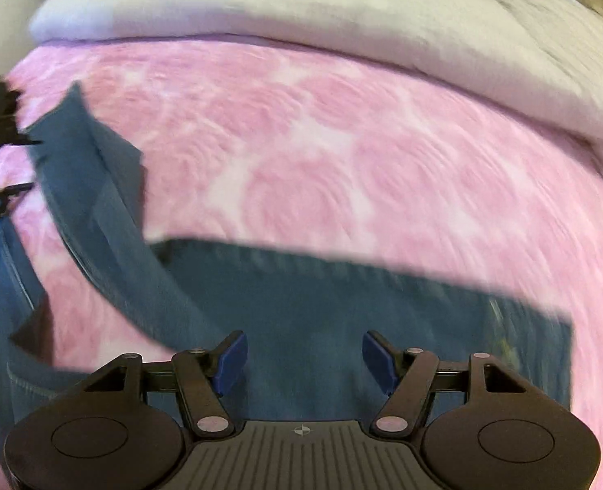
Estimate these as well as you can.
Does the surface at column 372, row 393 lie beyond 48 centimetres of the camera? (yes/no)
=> No.
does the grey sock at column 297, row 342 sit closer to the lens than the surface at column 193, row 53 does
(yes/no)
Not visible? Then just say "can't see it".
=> can't see it
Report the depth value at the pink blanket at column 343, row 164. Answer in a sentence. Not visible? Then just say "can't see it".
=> As far as I can tell, the pink blanket at column 343, row 164 is 30.6 centimetres from the camera.
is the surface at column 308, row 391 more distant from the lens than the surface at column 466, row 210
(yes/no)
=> No.
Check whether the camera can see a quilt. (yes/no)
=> Yes.
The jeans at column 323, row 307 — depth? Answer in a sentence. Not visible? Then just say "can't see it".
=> The range from the camera to the jeans at column 323, row 307 is 22.7 centimetres.
